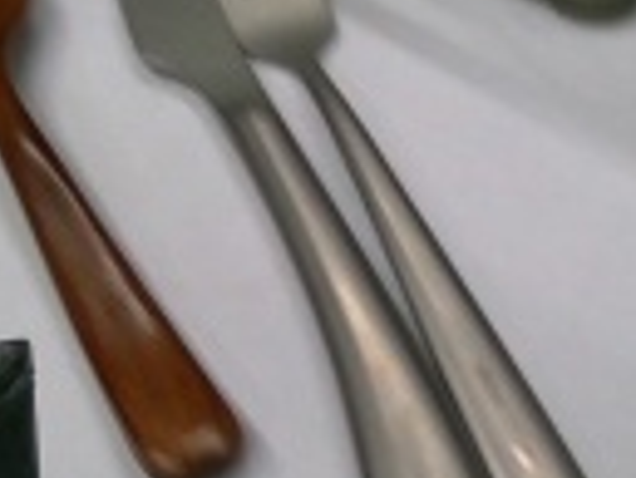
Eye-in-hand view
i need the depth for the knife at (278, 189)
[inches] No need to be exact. 8 inches
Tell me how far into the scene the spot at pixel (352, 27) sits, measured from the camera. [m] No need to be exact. 0.24 metres
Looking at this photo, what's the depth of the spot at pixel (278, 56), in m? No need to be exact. 0.23 metres
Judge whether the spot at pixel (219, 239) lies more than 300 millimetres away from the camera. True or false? false
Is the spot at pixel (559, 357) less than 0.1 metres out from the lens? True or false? false
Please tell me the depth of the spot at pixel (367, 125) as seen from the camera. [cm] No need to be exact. 21 centimetres
